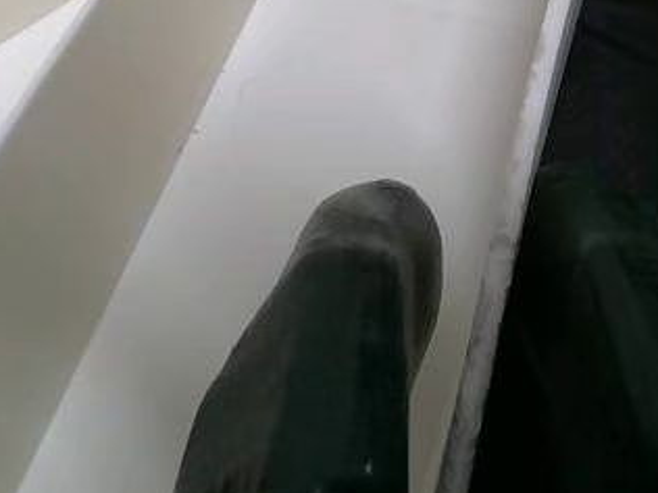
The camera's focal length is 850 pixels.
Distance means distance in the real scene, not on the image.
### Checking: how far is point (53, 115) from point (638, 140)? Round it.
9 cm

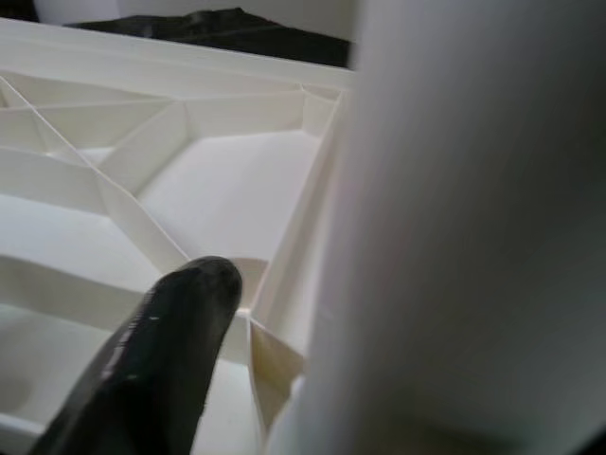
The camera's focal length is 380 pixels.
### Checking: how far is point (407, 96) from point (436, 271)? Round it.
4 cm

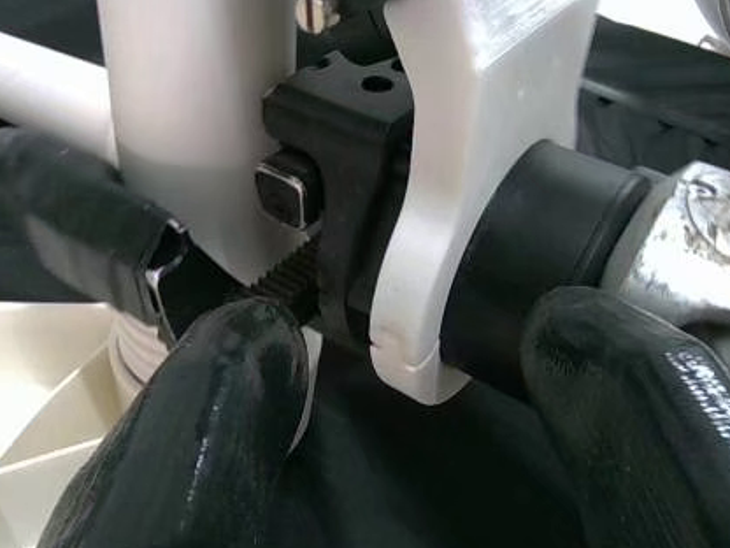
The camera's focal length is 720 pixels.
### Checking: how far is point (293, 118) from point (64, 260)? Round it.
5 cm

